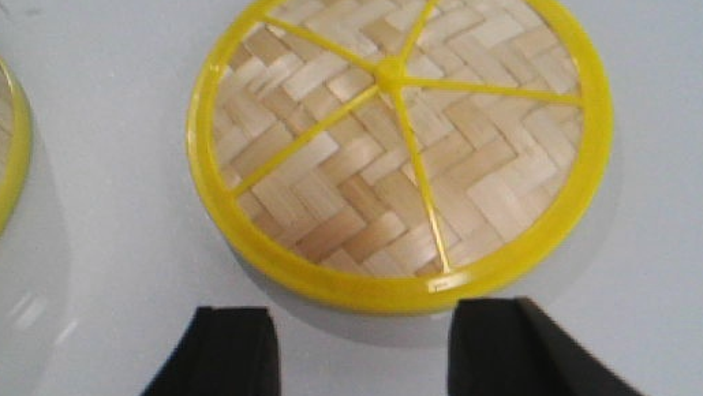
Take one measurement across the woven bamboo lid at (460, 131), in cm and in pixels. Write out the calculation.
Physical size ≈ 21.6 cm
Edge pixels: (189, 131), (609, 131)
Apparent size = 609 - 189 = 420 px
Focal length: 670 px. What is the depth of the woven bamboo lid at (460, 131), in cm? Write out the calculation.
Depth = focal length · physical size / apparent size = 670 · 21.6 / 420 = 34.5 cm
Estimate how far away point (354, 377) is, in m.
0.315
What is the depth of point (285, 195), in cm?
32.9
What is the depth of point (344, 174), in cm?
32.5
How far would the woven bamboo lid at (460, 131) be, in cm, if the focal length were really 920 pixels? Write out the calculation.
Depth = focal length · physical size / apparent size = 920 · 21.6 / 420 = 47.3 cm
